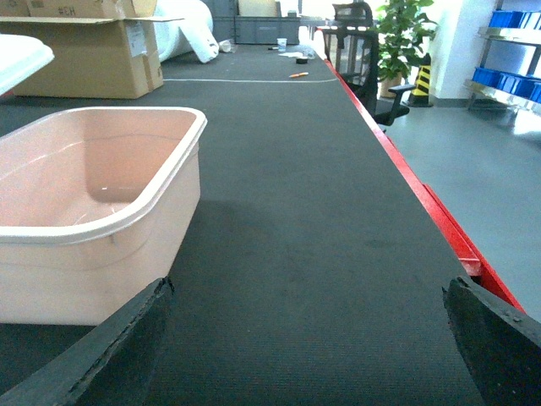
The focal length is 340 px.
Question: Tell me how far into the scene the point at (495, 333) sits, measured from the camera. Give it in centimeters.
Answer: 7.9

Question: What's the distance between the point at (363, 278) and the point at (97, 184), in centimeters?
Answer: 44.0

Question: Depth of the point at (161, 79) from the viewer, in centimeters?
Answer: 136.7

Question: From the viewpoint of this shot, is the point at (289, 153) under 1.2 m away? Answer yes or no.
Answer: yes

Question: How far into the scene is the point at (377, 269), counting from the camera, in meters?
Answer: 0.434

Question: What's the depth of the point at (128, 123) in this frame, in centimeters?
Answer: 51.6

